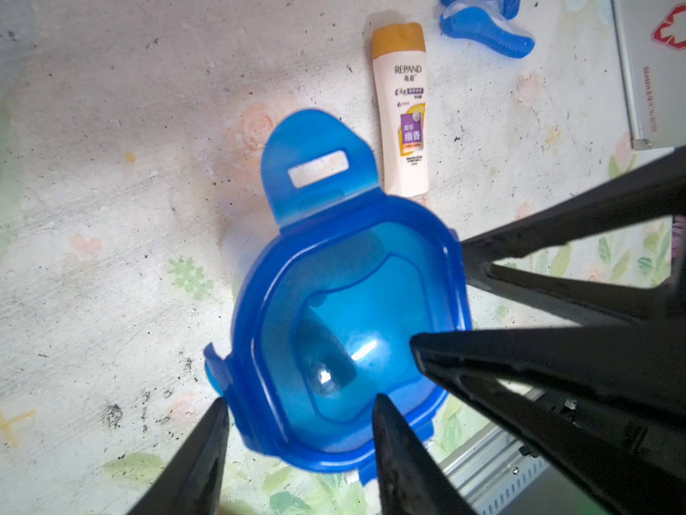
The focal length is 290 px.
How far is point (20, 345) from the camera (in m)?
0.180
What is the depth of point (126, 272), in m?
0.194
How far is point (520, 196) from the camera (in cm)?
31.5
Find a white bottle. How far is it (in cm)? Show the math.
Position in the image: (400, 56)
Endpoints: (379, 111), (424, 109)
Size in pixels = sqrt((424 - 379)**2 + (111 - 109)**2) = 45 px
Actual size ~ 3.4 cm
Distance = focal length * actual size / size in pixels = 290 * 3.4 / 45 = 21.9 cm
